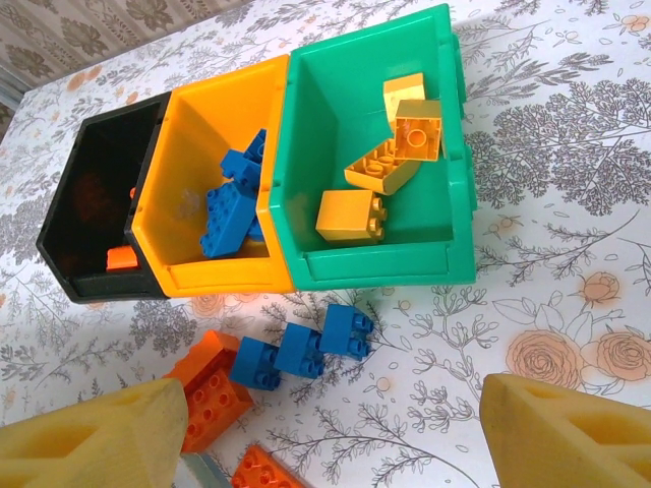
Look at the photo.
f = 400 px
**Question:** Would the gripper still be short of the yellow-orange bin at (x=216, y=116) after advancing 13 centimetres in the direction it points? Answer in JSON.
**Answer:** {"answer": true}

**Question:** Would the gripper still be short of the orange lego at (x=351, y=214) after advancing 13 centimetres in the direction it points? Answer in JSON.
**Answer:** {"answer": true}

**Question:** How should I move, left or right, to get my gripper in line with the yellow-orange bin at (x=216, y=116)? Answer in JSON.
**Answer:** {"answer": "left"}

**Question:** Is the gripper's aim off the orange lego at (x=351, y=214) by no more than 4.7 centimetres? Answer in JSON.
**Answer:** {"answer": true}

